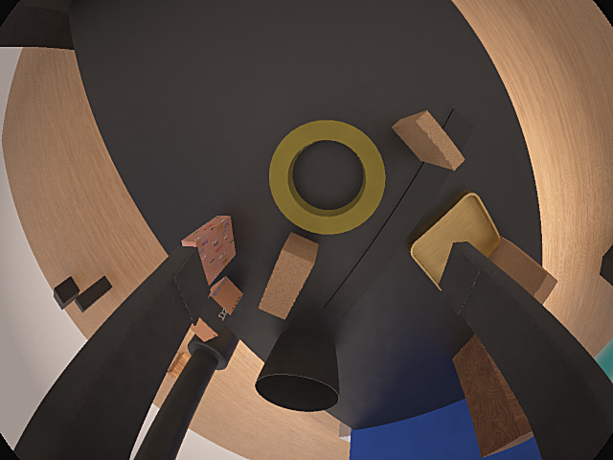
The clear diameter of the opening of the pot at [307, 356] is 11.5 centimetres.
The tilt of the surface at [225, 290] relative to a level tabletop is 90 degrees.
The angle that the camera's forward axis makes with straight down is 23 degrees.
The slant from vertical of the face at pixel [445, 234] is 90 degrees.
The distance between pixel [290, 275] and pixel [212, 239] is 9.2 centimetres.
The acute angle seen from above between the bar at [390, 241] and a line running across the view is 63 degrees.
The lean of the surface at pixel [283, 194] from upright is 90 degrees.
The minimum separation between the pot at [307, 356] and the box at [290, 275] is 5.4 centimetres.
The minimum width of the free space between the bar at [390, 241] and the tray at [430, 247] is 0.5 centimetres.
